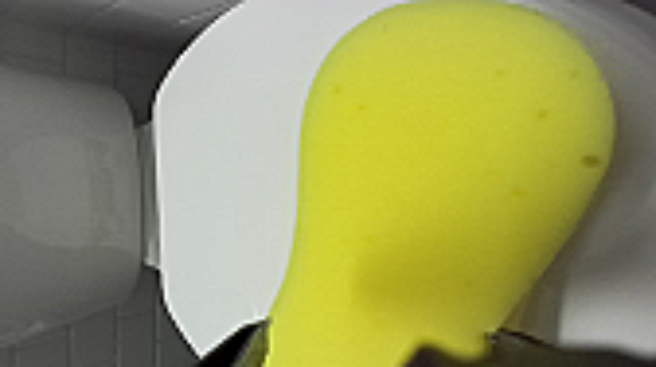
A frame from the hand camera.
1. Need the farther of the point at (173, 349) and the point at (103, 52) from the camera.
the point at (173, 349)
2. Camera-to-point at (119, 44) range? Measure in centimeters.
~61 cm
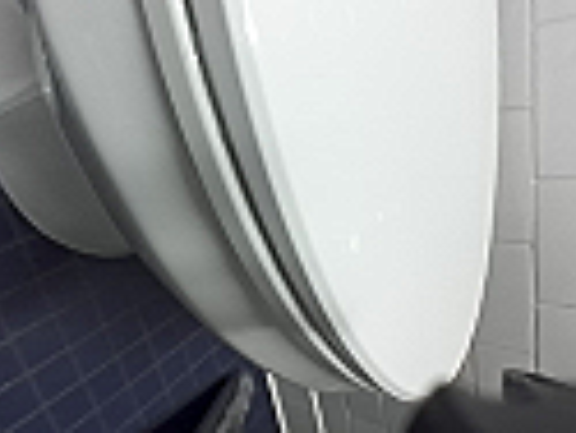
3. Need the farther of the point at (223, 283) and the point at (232, 186) from the camera.
the point at (223, 283)
4. Camera-to-point at (94, 366) range? Measure in centimeters.
~59 cm
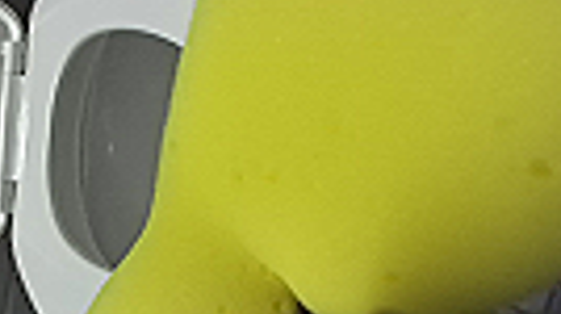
5. Need the farther of the point at (39, 136) and the point at (69, 286) from the camera.
the point at (39, 136)
6. Camera-to-point at (102, 165) range? Measure in centimeters.
~45 cm
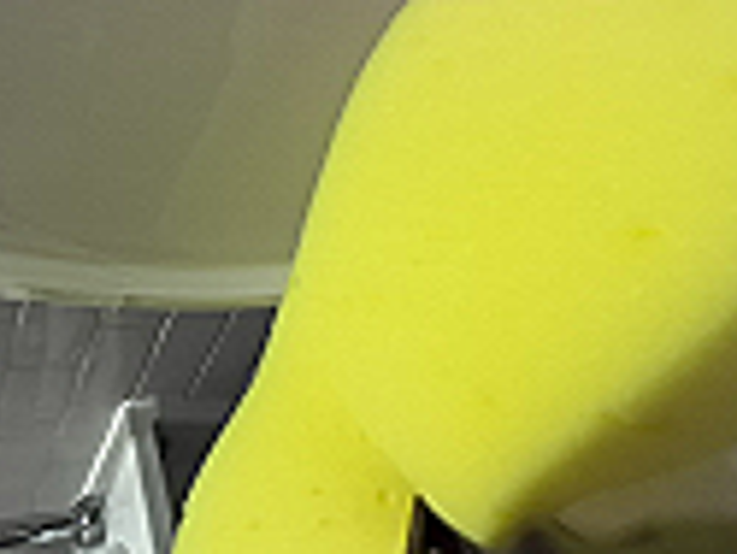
7. Camera-to-point at (203, 55) range? Measure in centimeters.
~19 cm
